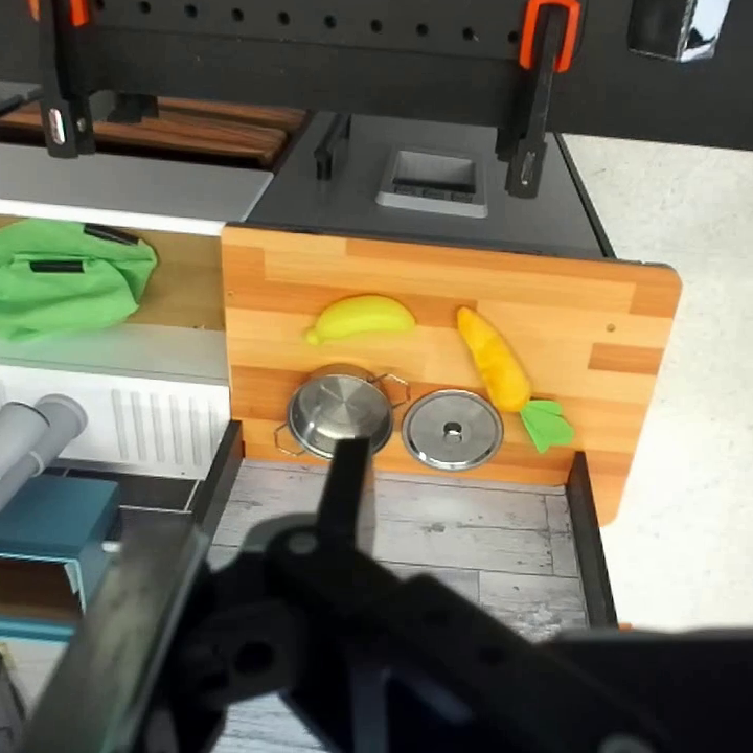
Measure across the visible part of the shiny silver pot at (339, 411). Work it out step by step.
Real size ~ 10.0 cm
Edges: (288, 406), (393, 416)
Apparent size = sqrt((393 - 288)**2 + (416 - 406)**2) = 105 px
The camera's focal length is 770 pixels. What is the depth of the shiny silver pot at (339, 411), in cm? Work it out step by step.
Distance = focal length * real size / apparent size = 770 * 10.0 / 105 = 73.3 cm
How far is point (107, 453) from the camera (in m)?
0.785
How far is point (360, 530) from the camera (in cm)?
12.4
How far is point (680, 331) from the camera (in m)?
1.292
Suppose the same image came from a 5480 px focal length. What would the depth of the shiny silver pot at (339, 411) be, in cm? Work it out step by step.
Distance = focal length * real size / apparent size = 5480 * 10.0 / 105 = 521.9 cm
